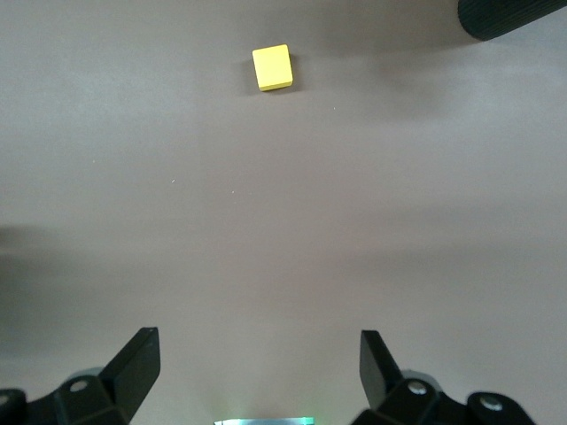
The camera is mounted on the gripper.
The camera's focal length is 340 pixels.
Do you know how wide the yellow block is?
approx. 4.8 centimetres
